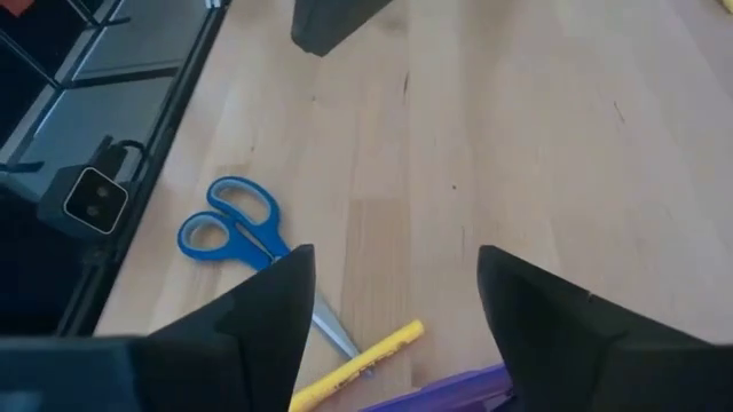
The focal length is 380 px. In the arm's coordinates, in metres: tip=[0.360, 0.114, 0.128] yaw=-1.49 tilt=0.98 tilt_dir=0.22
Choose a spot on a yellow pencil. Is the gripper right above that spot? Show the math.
Yellow pencil: pixel (312, 395)
Going straight down, the gripper lands at: (434, 366)
Error right in the picture: about -0.068 m
Error up in the picture: about -0.016 m
Picture right, in the arm's axes = (cos(yaw), sin(yaw)) = (cos(-1.49), sin(-1.49)) = (0.081, -0.997)
Picture up, in the arm's axes = (-sin(yaw), cos(yaw)) = (0.997, 0.081)
Move = error right * picture right + error up * picture up = -0.068 * (0.081, -0.997) + (-0.016) * (0.997, 0.081) = (-0.021, 0.067) m
New position = tip + move = (0.360, 0.114) + (-0.021, 0.067) = (0.339, 0.181) m
Distance to move = sqrt((-0.021)^2 + 0.067^2) = 0.070 m
Lined up (within 0.02 m)? 0.070 >= 0.02, so no
